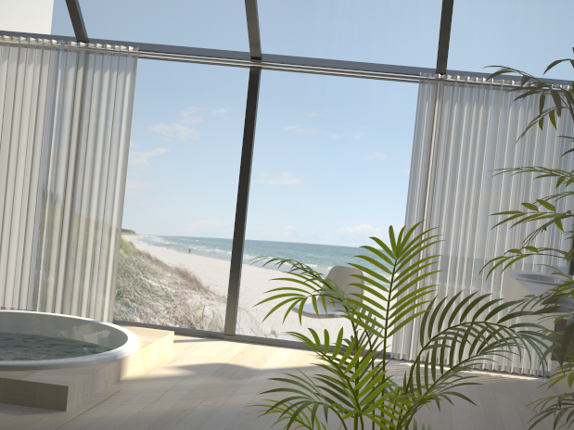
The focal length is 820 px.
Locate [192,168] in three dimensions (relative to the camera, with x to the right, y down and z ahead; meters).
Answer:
(-1.82, -0.91, 16.17)

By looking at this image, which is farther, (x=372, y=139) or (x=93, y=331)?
(x=372, y=139)

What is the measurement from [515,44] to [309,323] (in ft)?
22.4

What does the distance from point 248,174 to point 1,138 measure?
6.17 ft

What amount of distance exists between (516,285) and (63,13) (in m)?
12.2

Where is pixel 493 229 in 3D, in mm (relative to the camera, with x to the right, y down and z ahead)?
(1470, 103, 5740)

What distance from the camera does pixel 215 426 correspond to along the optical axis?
4048mm

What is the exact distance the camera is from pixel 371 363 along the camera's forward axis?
8.02 feet

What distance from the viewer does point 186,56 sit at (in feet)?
20.0

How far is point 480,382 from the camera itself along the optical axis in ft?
18.0

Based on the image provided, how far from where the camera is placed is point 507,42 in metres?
15.6

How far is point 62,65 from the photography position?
6293 millimetres

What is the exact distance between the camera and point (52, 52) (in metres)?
6.29

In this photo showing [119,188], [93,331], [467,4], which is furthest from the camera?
[467,4]

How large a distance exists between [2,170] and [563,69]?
11.7m

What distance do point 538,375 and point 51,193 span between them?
3.85m

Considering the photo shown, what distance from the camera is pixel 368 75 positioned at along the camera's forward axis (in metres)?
5.87

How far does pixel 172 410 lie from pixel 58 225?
8.30 feet

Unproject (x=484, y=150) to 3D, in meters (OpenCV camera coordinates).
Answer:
(1.40, -0.46, 5.72)

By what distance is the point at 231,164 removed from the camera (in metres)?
16.3

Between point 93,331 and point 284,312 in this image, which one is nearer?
point 93,331

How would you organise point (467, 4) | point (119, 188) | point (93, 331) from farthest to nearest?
point (467, 4), point (119, 188), point (93, 331)
